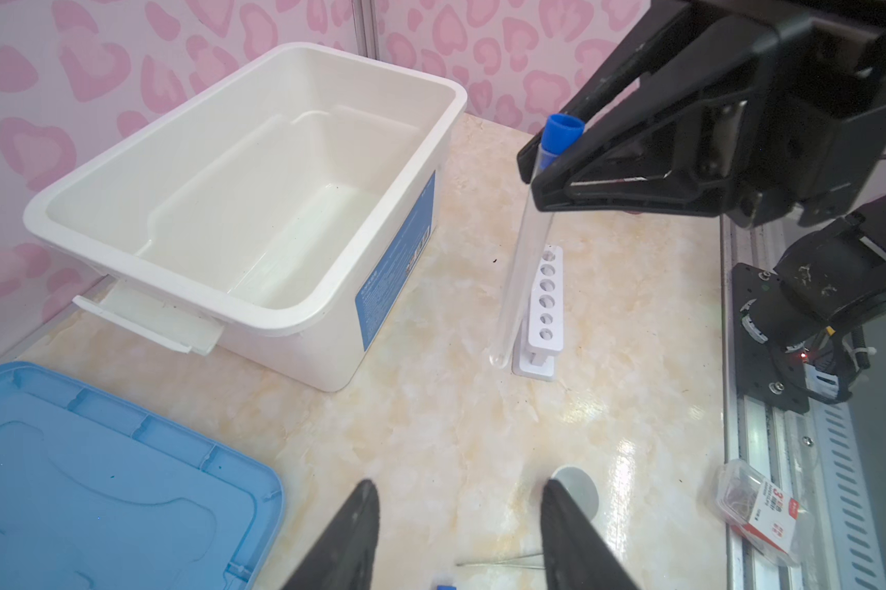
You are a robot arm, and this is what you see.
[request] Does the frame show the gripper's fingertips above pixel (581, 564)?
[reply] yes
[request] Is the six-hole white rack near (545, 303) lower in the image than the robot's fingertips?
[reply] no
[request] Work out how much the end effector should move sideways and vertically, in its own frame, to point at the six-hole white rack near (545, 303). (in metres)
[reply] 0.105 metres to the right; 0.091 metres down
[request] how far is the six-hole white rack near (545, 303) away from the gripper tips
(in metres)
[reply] 0.319 metres
